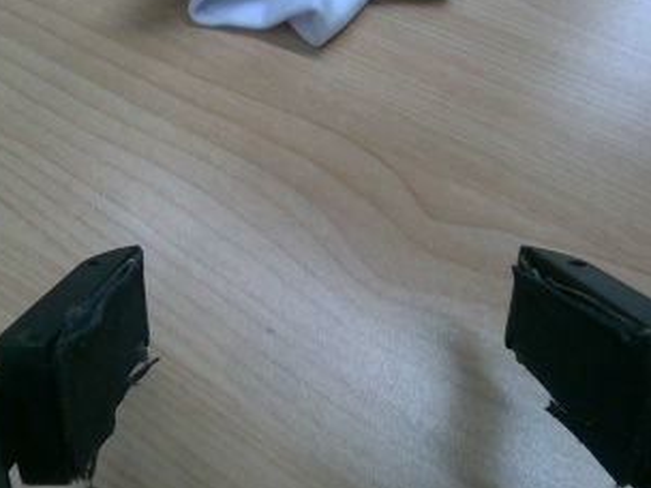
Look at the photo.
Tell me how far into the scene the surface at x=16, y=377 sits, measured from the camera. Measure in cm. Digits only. 5.8
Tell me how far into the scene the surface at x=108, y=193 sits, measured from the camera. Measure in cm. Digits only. 14.3
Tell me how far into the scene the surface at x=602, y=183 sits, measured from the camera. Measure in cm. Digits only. 14.5
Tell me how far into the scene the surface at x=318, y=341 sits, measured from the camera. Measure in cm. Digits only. 12.2
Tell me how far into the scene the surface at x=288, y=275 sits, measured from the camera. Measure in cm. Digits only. 13.1
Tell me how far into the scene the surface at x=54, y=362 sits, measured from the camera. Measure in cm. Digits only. 5.8
